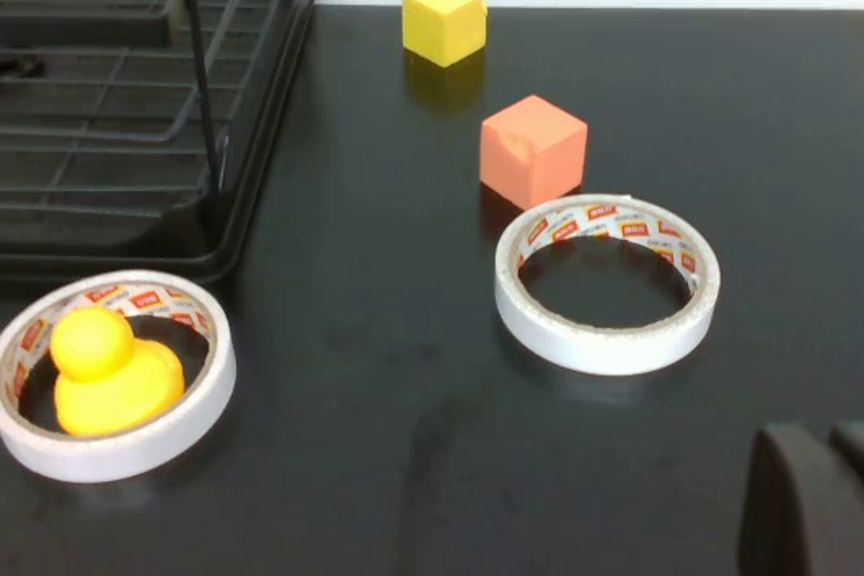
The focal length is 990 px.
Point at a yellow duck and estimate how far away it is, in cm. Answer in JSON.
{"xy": [106, 371], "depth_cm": 38.8}
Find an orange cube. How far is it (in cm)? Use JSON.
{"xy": [535, 149], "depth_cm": 49.8}
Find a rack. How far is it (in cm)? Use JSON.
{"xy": [74, 97], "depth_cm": 56.1}
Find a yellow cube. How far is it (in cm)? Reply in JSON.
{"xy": [444, 18], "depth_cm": 60.3}
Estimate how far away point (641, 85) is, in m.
0.611
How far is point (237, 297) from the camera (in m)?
0.461
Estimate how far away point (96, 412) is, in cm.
38.4
